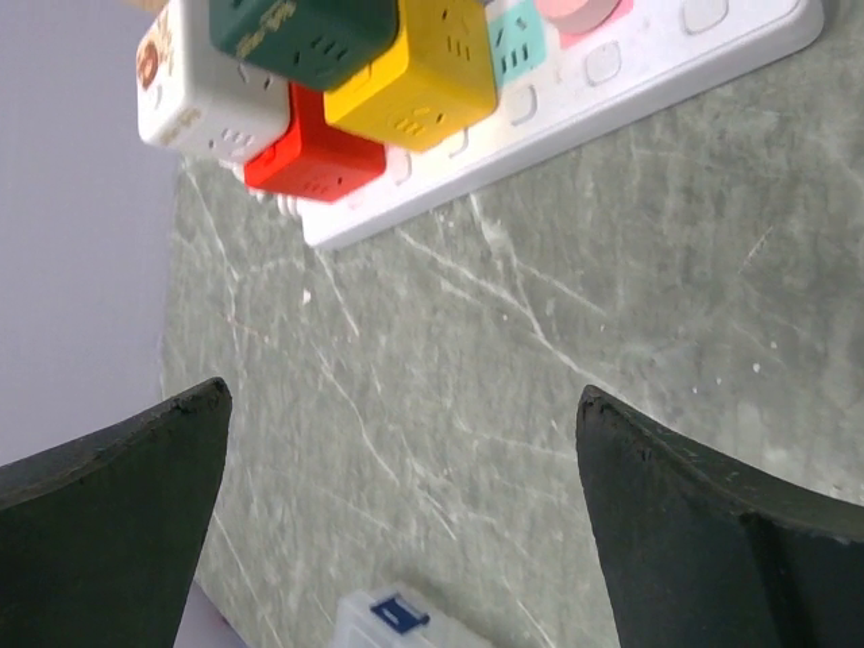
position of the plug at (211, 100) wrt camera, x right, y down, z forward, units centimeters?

(-10.0, -10.5, 26.8)

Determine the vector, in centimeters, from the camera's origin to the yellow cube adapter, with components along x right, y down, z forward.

(-0.4, -10.3, 25.8)

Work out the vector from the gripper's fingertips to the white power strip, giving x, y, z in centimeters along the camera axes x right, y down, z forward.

(9.9, -12.5, 7.3)

